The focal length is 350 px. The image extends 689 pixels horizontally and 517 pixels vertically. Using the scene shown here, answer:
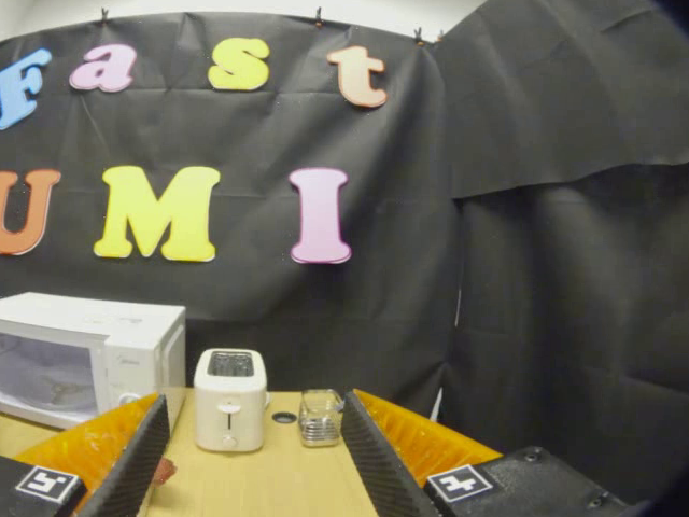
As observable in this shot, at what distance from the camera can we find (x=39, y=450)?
0.059m

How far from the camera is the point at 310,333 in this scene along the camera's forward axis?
978 millimetres

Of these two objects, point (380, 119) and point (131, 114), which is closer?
point (131, 114)

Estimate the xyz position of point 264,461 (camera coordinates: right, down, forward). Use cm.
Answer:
(-11.6, 41.7, 51.5)

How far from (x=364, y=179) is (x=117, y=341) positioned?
2.683ft

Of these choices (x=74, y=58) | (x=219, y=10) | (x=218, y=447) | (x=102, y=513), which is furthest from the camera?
(x=219, y=10)

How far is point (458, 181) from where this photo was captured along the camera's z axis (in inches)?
41.20

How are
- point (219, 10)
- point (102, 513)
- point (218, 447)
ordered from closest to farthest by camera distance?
point (102, 513) < point (218, 447) < point (219, 10)

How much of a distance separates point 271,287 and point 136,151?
61.3 cm

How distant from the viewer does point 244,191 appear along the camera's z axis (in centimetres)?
93.5

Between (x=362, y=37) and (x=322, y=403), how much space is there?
133.0 centimetres

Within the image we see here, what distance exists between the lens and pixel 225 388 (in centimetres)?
51.7

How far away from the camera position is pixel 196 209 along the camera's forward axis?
893mm

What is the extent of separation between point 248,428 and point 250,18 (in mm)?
1396

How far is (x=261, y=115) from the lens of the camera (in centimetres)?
95.6

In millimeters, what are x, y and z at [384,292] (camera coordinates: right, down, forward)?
(124, 113, 1029)

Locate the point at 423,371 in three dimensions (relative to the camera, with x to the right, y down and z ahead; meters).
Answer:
(0.278, 0.405, 1.065)

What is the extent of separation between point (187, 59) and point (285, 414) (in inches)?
48.26

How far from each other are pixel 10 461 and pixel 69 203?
1.023 metres

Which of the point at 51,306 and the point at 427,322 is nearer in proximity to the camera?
the point at 51,306

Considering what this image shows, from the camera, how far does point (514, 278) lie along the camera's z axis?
0.849 meters

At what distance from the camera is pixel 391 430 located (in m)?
0.120
